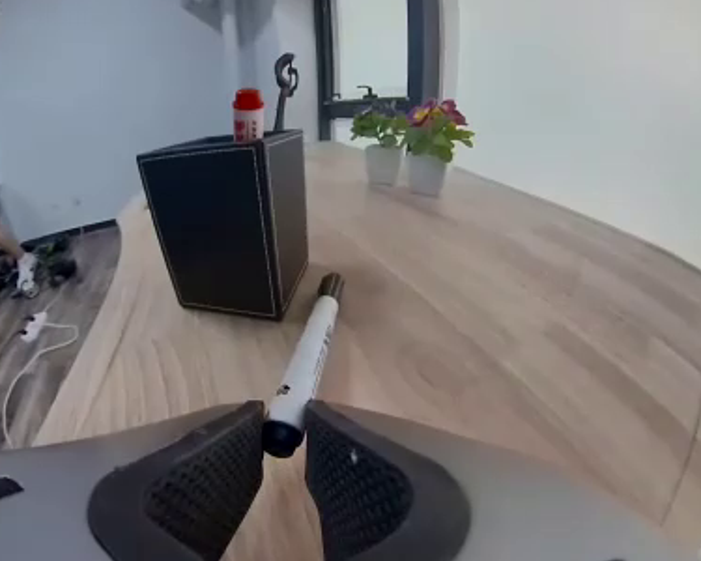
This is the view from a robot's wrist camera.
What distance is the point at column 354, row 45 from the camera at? 1.32 metres
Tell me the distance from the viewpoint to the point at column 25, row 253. 1.39 metres
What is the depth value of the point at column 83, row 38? 1.22 metres
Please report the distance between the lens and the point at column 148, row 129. 1.95 metres
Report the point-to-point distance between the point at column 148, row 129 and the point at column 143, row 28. 0.94 metres
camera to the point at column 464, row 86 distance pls 0.93 metres
